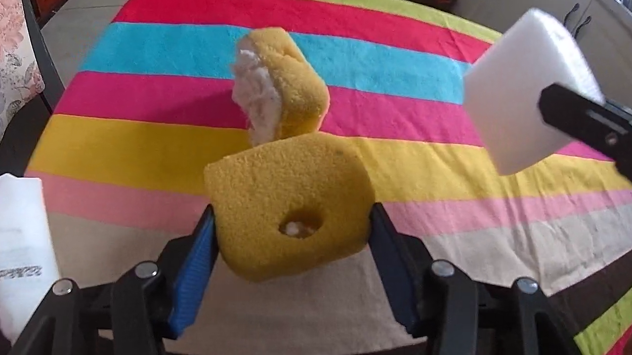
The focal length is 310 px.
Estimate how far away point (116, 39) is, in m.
0.220
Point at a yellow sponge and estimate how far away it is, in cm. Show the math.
Position in the image: (292, 203)
Opposite edges: (216, 223), (372, 187)
Size in pixels = sqrt((372 - 216)**2 + (223 - 187)**2) = 160 px
Physical size ~ 6.4 cm
Distance from the camera = focal length * physical size / size in pixels = 310 * 6.4 / 160 = 12.4 cm
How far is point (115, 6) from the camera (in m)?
1.288
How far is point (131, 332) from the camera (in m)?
0.051
